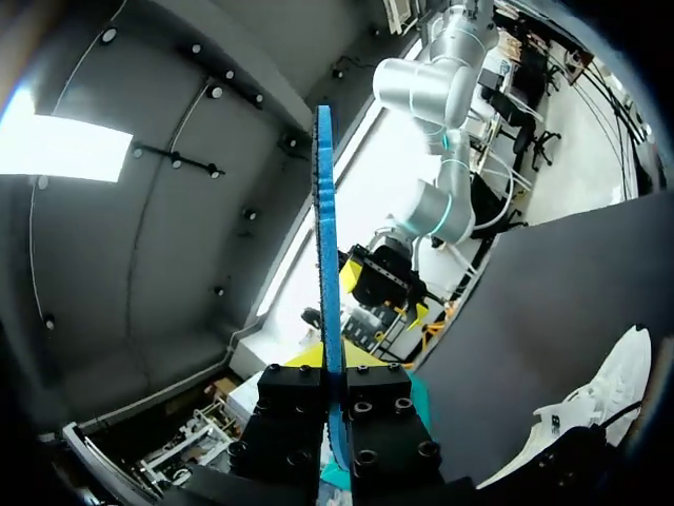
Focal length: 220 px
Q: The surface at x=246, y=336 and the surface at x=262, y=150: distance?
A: 3.05 m.
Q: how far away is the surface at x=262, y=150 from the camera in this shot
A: 2.64 m.
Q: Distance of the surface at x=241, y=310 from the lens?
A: 3.54 m.
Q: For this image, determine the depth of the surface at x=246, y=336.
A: 3.56 m.
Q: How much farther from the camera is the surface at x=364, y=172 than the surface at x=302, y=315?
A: 0.46 m.
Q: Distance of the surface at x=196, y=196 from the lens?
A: 2.09 m.
